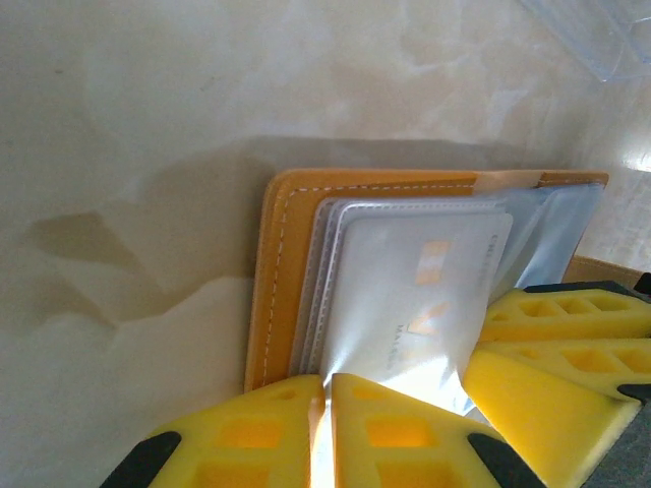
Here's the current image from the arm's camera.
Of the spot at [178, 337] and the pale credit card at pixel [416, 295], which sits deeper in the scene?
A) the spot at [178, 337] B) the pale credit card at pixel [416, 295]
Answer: B) the pale credit card at pixel [416, 295]
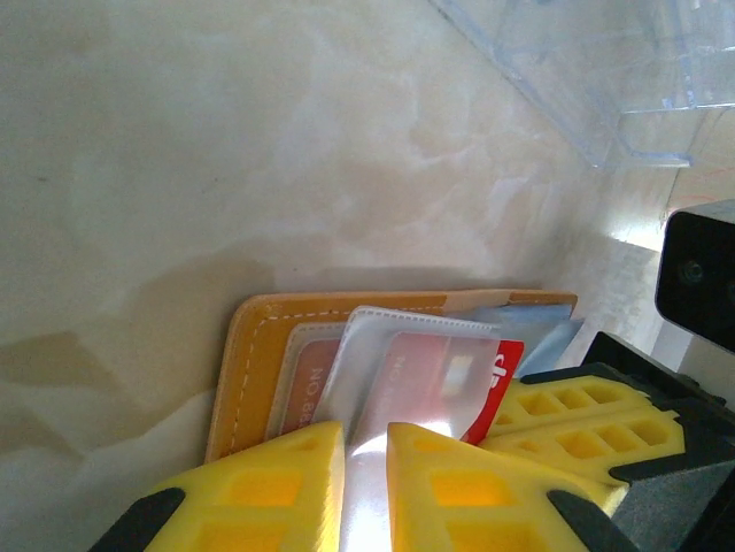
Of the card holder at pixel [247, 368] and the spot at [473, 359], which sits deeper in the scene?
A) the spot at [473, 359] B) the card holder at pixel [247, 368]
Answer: A) the spot at [473, 359]
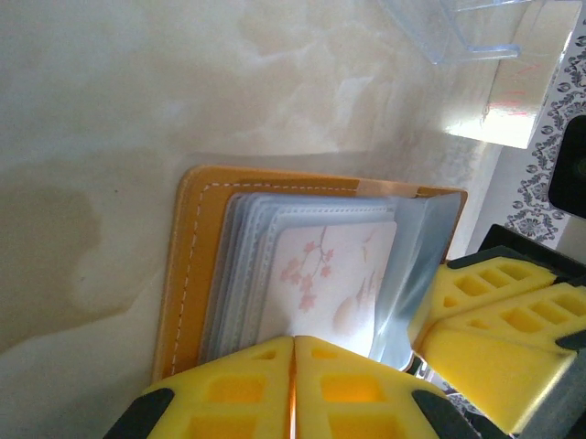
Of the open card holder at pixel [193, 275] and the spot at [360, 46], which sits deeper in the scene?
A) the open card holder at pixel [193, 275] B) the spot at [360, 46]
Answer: B) the spot at [360, 46]
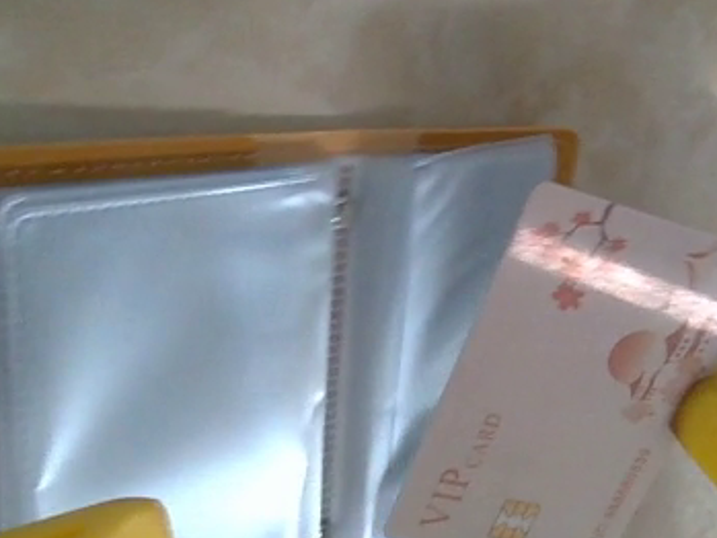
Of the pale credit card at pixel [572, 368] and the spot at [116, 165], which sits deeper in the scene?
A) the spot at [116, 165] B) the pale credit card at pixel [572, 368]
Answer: B) the pale credit card at pixel [572, 368]
